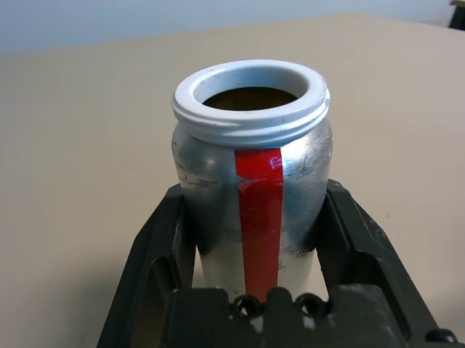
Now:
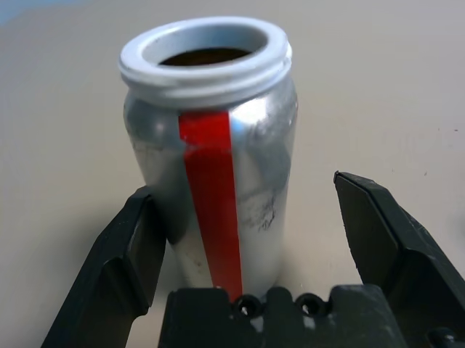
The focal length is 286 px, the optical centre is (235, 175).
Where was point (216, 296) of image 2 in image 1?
on the gripper
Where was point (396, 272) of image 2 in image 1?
on the gripper
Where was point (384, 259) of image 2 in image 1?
on the gripper
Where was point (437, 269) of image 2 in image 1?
on the gripper
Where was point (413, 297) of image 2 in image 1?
on the gripper
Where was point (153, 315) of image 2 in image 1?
out of view
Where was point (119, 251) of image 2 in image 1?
on the gripper
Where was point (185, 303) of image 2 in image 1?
on the gripper
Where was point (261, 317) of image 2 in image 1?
on the gripper
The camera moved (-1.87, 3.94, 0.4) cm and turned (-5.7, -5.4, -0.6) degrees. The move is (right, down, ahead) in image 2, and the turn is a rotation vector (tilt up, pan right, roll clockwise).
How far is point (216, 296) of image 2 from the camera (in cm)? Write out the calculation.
In image 1: it moves with the camera, so can't triangulate
Depth ≈ 6.2 cm
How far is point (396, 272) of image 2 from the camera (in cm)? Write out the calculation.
In image 1: it moves with the camera, so can't triangulate
Depth ≈ 7.7 cm
